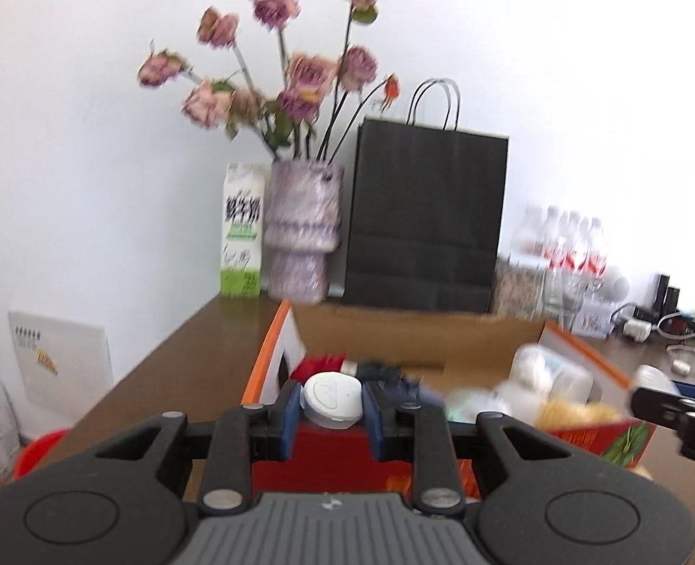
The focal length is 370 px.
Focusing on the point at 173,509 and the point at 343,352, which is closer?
the point at 173,509

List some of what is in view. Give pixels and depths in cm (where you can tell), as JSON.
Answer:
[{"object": "red flower", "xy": [319, 367]}, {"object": "black paper bag", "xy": [424, 220], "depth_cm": 59.8}, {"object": "red cardboard box", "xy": [336, 457], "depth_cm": 19.3}, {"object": "milk carton", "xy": [243, 230], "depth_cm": 61.8}, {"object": "small white round cap", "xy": [332, 404], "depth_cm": 13.7}]

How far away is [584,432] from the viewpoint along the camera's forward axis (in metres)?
0.200

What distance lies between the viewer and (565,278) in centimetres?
61.6

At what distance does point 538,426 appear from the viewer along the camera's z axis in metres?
0.238

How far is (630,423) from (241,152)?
724mm

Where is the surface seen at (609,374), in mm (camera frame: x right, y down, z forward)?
(257, 86, 290)

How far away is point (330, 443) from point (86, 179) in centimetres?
83.9

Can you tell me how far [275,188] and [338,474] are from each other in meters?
0.490

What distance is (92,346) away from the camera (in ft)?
2.560

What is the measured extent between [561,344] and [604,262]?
0.434 m

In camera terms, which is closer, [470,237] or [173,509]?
[173,509]

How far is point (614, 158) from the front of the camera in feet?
2.148

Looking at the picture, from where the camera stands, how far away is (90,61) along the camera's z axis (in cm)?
60.9

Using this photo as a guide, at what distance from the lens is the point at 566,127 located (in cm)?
64.6

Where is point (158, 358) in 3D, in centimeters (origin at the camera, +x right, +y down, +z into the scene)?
(-21.7, 8.6, 38.3)

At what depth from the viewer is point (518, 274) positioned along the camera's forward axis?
0.611 metres

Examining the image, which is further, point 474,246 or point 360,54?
point 474,246
